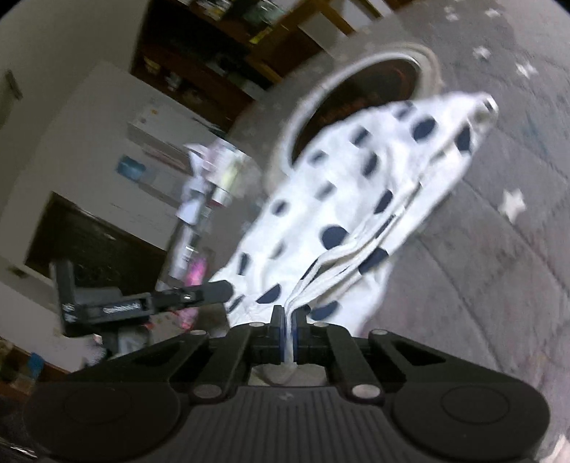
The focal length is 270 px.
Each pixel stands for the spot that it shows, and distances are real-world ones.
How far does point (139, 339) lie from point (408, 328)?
246 millimetres

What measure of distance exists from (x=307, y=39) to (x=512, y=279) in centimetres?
260.5

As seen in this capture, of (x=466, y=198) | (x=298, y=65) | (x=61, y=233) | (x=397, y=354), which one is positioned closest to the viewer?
(x=397, y=354)

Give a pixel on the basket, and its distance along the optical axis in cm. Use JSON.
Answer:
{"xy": [428, 65], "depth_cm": 24.7}

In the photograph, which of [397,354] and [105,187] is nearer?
[397,354]

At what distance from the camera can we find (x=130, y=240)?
3.256 m

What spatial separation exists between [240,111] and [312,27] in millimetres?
1856

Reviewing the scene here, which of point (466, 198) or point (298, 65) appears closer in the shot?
point (466, 198)

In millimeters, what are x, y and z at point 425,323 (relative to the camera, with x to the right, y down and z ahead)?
(86, 55, 142)

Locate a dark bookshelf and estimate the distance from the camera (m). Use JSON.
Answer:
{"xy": [199, 43], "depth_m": 2.988}

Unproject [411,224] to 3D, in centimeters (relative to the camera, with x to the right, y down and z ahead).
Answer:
(8.8, -0.6, 17.3)

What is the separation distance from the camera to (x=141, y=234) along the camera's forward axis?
3.340 m

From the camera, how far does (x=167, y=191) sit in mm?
3460

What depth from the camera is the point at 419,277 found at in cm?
16.1

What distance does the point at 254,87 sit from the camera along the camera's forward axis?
11.592 feet

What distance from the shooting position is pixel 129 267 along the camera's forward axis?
10.666ft

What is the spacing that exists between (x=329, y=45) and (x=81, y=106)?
3.272 meters

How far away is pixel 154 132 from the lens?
2.964m

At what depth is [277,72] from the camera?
8.372 feet
